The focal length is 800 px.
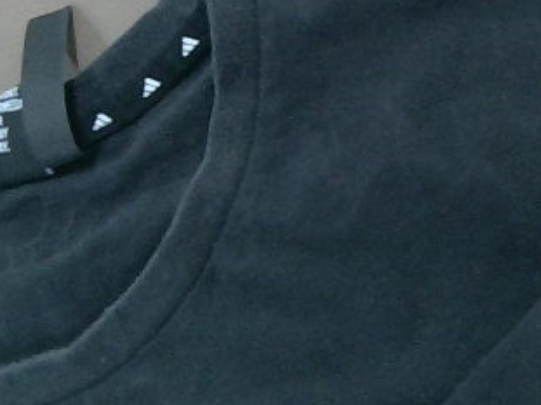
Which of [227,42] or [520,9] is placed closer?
[520,9]

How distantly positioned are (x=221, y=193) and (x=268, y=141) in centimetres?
2.1

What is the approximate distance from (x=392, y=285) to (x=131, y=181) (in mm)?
89

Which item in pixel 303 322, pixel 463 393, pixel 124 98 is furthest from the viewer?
pixel 124 98

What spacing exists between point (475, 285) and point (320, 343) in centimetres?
4.7

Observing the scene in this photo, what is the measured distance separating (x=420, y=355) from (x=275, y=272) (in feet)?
0.156

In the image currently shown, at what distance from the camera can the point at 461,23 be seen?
0.222 meters

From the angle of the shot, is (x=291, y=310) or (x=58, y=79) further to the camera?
(x=58, y=79)

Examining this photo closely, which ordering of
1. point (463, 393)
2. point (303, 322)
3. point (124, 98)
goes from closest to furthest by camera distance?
1. point (463, 393)
2. point (303, 322)
3. point (124, 98)

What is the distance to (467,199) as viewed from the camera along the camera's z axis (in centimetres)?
21.9

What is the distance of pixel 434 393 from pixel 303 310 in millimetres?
43

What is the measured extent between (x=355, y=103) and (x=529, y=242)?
6.3 centimetres

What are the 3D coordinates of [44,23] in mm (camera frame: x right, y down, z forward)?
(-76, -60, 274)

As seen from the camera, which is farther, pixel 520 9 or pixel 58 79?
pixel 58 79

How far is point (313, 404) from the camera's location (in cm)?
23.2

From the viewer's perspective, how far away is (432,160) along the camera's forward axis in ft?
0.732

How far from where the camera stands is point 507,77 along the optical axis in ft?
0.713

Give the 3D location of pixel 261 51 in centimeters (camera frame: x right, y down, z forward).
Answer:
(-0.3, -4.5, 23.8)

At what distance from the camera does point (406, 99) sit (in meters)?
0.227

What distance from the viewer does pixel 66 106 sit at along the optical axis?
259 mm

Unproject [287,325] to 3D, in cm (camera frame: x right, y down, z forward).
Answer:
(0.5, 3.5, 23.5)

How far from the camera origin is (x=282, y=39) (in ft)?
0.775

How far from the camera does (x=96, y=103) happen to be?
0.856 feet
